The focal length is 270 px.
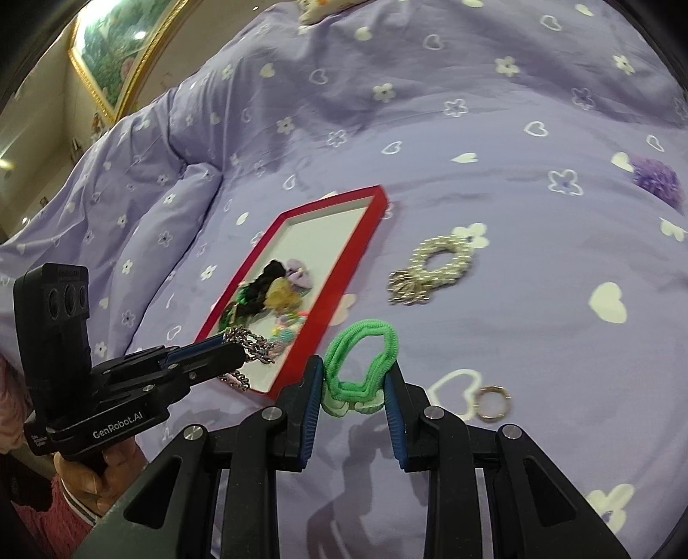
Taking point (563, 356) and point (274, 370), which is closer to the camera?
point (563, 356)

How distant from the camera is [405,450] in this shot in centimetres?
6.8

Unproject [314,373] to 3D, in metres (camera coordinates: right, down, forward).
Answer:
(-0.015, 0.033, 0.107)

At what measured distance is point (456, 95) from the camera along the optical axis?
0.344m

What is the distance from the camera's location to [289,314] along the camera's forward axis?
0.286 metres

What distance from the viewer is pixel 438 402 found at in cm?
15.8

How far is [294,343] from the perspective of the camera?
0.219 metres

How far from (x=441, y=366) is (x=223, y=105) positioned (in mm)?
769

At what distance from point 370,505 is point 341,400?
0.266ft

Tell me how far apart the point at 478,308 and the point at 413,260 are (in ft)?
0.265

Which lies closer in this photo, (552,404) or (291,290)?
(552,404)

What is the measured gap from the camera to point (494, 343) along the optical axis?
16.4cm

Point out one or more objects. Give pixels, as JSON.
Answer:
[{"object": "pearl bracelet", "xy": [430, 268]}, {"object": "purple scrunchie", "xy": [655, 180]}, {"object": "gold ring", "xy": [493, 402]}, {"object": "green hair tie", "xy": [359, 365]}]

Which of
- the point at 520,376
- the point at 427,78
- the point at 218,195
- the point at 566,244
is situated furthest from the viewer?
the point at 218,195

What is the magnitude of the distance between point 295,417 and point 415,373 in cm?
12.2

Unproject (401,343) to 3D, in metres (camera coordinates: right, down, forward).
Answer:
(0.041, 0.038, 0.203)

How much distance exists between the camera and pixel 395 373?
108mm

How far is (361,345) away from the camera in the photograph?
0.720ft
